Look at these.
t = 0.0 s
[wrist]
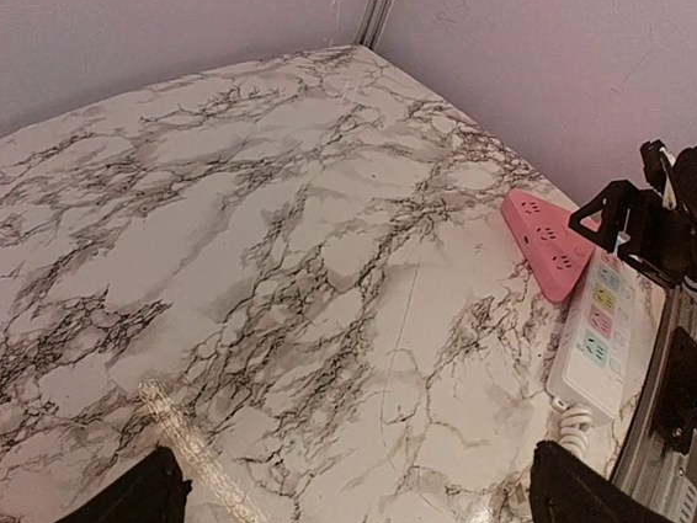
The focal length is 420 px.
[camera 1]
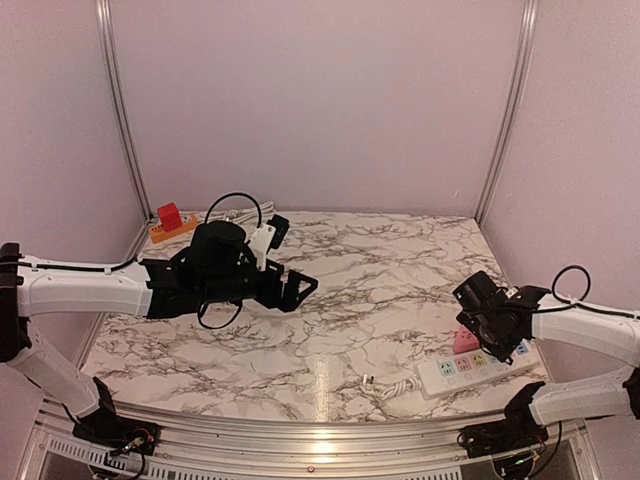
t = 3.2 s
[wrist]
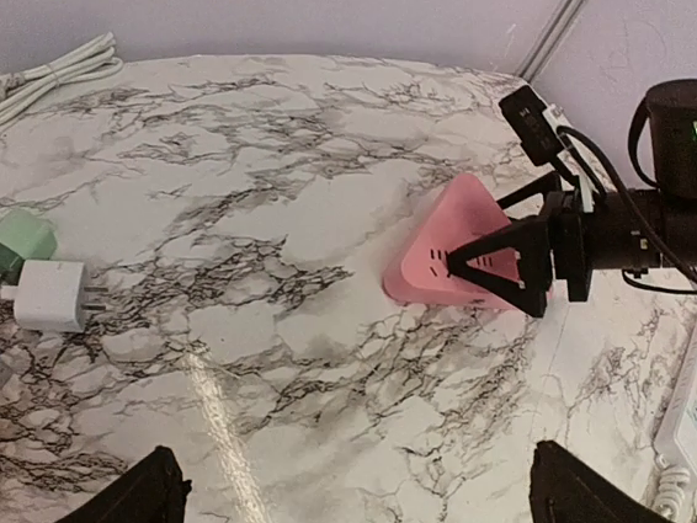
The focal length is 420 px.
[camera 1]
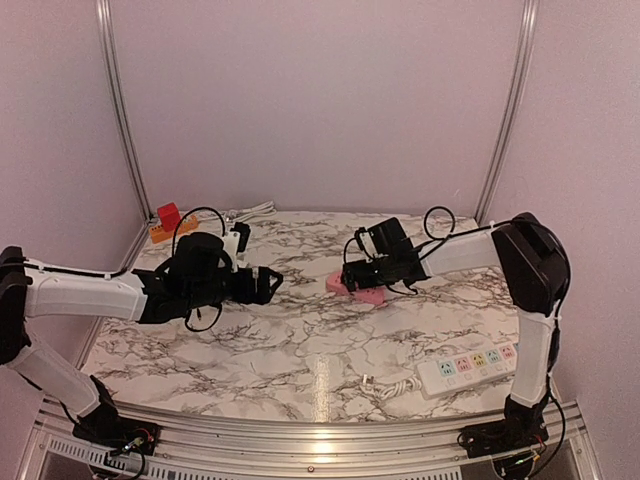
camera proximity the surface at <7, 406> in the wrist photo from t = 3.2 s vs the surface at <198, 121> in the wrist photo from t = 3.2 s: The surface at <7, 406> in the wrist photo from t = 3.2 s.
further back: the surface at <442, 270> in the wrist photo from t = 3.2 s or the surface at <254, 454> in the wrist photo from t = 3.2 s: The surface at <442, 270> in the wrist photo from t = 3.2 s.
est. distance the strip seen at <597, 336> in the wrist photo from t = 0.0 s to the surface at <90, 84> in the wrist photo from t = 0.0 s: 66.4 cm.
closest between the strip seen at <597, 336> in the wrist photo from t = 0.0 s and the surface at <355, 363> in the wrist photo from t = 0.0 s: The surface at <355, 363> in the wrist photo from t = 0.0 s.
